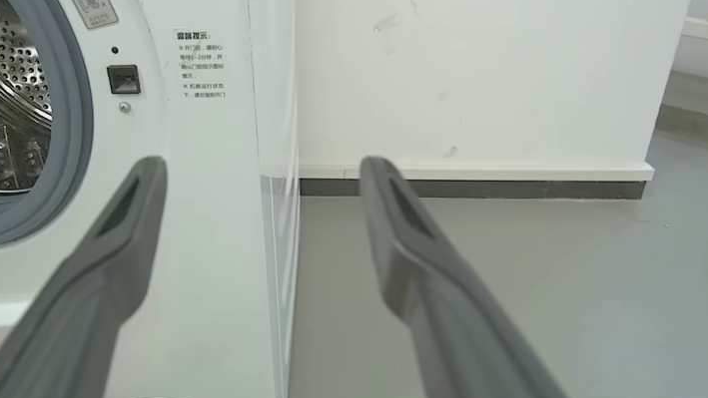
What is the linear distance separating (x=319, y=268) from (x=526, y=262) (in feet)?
1.173

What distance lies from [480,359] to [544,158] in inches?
40.83

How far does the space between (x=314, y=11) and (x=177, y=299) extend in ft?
2.087

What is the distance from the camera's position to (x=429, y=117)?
997 millimetres

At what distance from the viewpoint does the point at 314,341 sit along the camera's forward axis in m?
0.769

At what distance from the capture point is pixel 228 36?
30.3 cm

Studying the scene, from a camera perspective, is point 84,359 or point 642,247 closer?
point 84,359

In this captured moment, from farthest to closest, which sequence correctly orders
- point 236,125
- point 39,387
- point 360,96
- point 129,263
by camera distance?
1. point 360,96
2. point 236,125
3. point 129,263
4. point 39,387

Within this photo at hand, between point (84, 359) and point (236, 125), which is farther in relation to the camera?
point (236, 125)

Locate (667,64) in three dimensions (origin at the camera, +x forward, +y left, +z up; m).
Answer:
(0.954, -0.547, 0.241)

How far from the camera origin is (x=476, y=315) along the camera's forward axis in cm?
8.3

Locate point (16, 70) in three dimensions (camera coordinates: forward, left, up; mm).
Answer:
(697, 542, 205)

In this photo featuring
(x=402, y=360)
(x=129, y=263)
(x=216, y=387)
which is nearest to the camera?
(x=129, y=263)

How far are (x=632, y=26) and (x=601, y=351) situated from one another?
0.547 metres

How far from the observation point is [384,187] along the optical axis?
0.346 ft

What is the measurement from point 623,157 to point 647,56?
0.199 m

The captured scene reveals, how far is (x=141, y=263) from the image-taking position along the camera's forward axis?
0.282 ft

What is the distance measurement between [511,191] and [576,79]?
249 millimetres

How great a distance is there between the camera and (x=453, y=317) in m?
0.083

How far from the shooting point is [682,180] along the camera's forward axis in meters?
1.168

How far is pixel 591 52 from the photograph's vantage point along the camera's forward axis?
94.1cm

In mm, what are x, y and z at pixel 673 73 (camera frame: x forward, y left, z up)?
(1507, -877, 355)

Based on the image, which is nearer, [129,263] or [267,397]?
[129,263]
